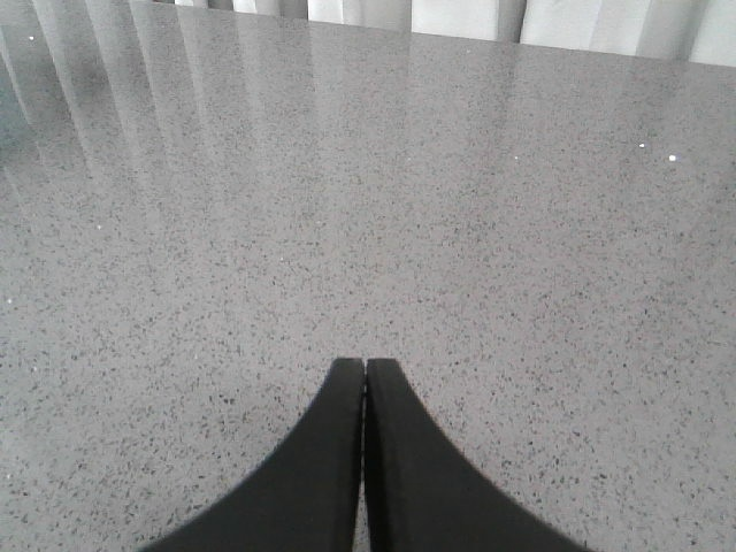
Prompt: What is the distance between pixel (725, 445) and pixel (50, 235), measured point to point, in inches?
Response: 18 inches

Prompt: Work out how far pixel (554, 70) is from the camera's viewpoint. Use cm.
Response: 63 centimeters

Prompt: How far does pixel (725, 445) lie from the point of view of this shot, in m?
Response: 0.30 meters

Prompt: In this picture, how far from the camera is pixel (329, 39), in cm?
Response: 70 centimeters

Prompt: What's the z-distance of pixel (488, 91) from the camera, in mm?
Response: 592 millimeters

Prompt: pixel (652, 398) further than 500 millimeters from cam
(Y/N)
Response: N

